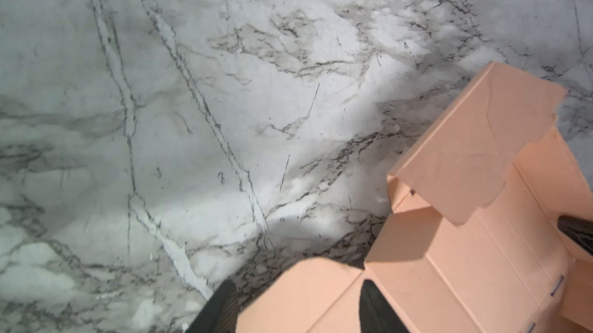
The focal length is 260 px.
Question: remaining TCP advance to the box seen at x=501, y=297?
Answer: Approx. 6.0 cm.

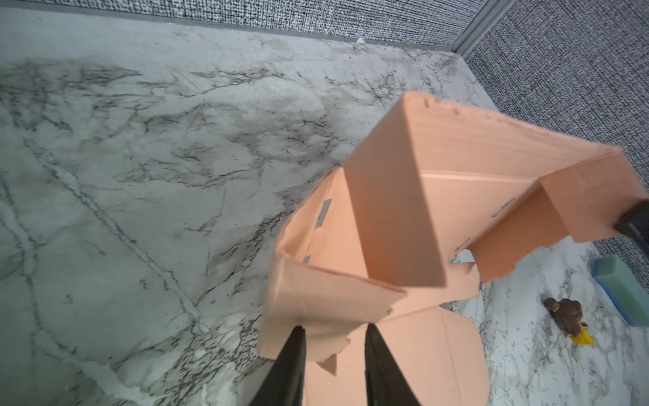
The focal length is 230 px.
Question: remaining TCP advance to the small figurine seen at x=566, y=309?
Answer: Approx. 15.3 cm.

